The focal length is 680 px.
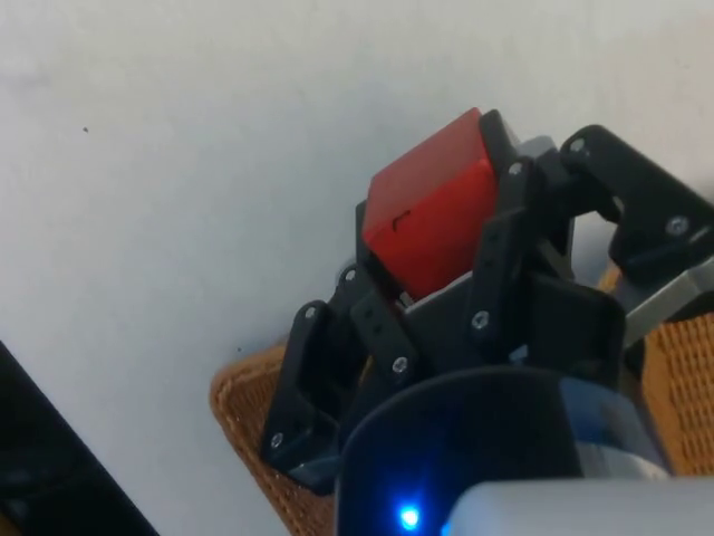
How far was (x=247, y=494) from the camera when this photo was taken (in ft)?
1.952

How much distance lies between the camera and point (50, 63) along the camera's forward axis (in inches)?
15.96

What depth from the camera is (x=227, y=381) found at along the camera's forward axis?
43.8 centimetres

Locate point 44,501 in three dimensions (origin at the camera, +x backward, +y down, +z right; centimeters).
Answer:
(-175.9, 57.0, -81.0)

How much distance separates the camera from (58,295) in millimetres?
500

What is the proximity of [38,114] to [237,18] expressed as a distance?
145 millimetres

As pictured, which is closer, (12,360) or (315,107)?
(315,107)

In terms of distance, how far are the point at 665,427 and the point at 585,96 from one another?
0.230 metres

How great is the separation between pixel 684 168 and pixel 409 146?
0.159 meters

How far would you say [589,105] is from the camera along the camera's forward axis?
383 mm

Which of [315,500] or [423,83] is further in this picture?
[315,500]

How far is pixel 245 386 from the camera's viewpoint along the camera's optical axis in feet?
1.529

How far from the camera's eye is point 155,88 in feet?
1.334

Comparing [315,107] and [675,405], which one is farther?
[675,405]

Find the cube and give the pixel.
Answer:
(428, 217)

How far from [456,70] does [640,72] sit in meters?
0.099

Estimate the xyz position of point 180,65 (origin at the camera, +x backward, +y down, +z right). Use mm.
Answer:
(-397, -125, -104)

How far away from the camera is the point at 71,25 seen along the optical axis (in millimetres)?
392
